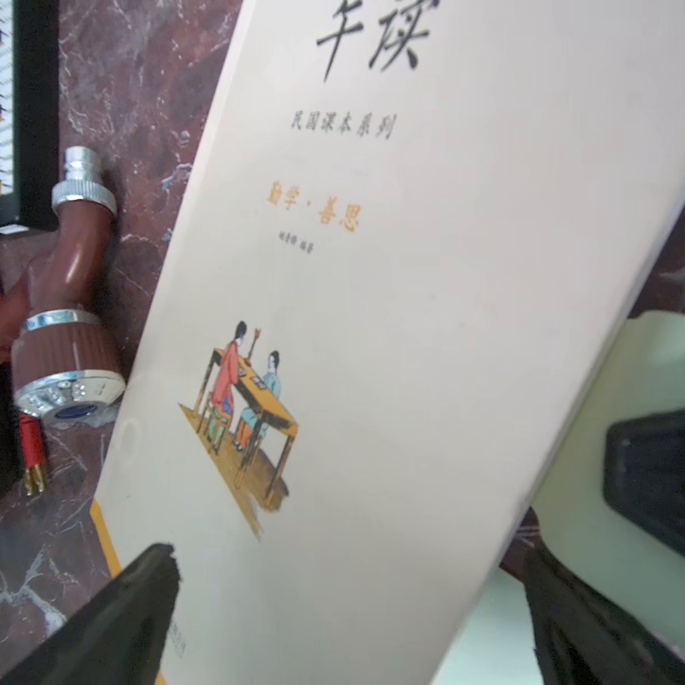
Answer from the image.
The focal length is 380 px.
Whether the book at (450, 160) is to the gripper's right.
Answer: yes
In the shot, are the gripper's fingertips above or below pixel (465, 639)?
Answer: above
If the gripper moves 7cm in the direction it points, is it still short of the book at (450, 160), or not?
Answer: no
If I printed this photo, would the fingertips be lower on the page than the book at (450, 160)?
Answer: yes
